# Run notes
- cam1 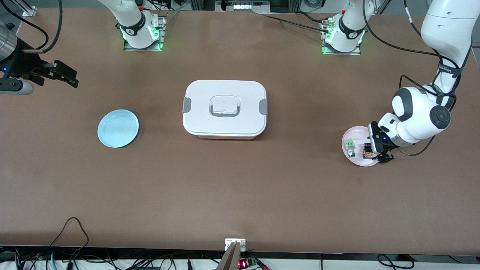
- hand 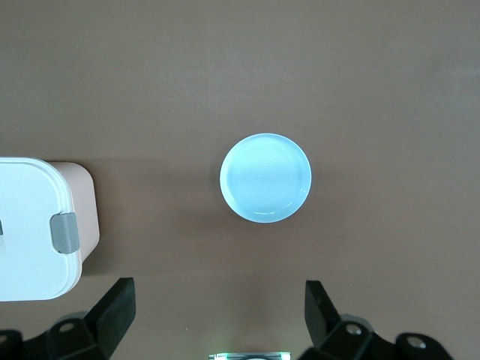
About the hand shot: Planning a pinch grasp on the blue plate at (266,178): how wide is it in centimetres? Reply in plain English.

Maybe 18.5 cm.

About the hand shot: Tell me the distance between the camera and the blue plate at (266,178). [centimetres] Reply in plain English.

Close to 59.7 cm.

